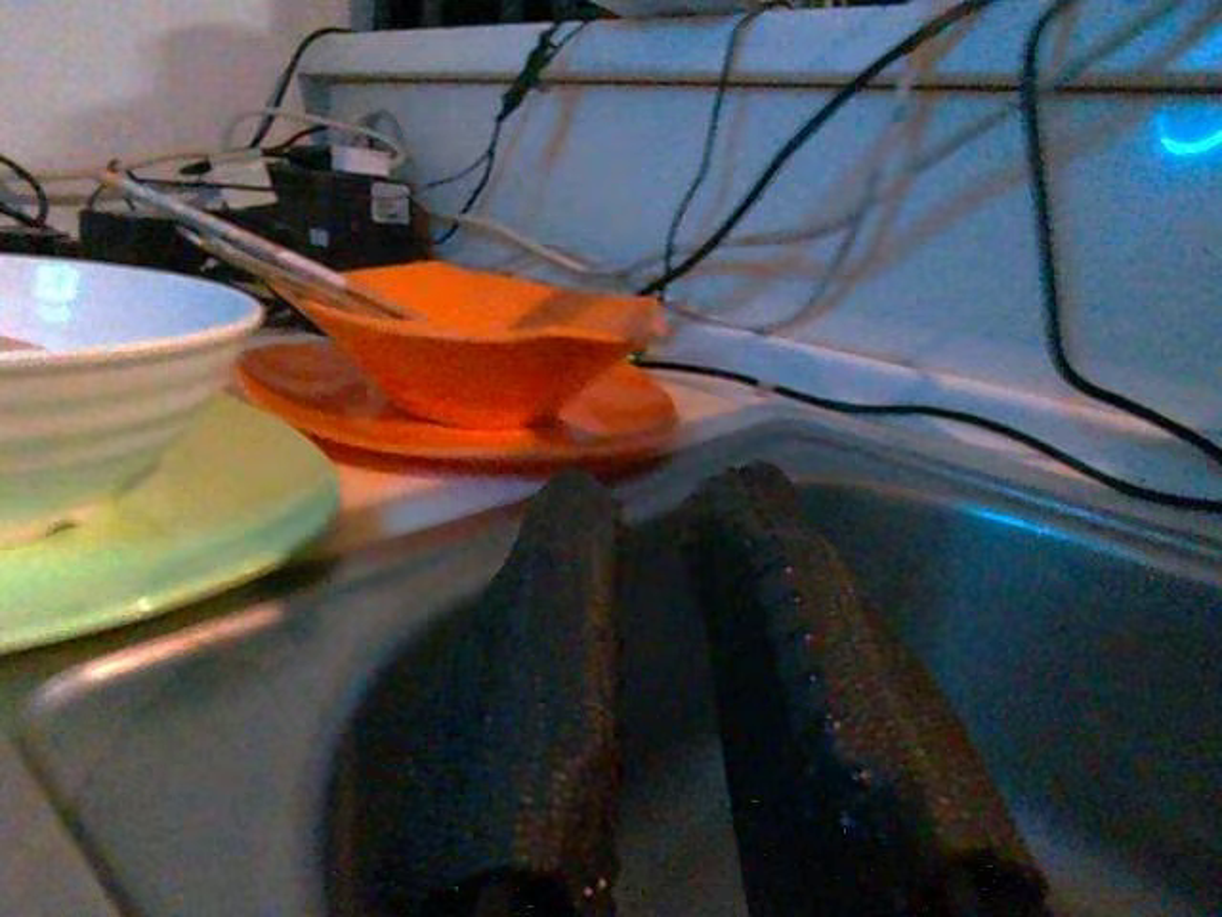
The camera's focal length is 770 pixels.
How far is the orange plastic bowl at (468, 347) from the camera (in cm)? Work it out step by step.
Real span: about 12.3 cm
Edge pixels: (314, 320), (604, 371)
Span in the image = sqrt((604 - 314)^2 + (371 - 320)^2) = 294 px
Distance from the camera = focal length * real span / span in the image = 770 * 12.3 / 294 = 32.2 cm
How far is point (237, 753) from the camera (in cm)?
16.0
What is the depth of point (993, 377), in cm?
42.2
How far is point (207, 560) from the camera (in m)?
0.201
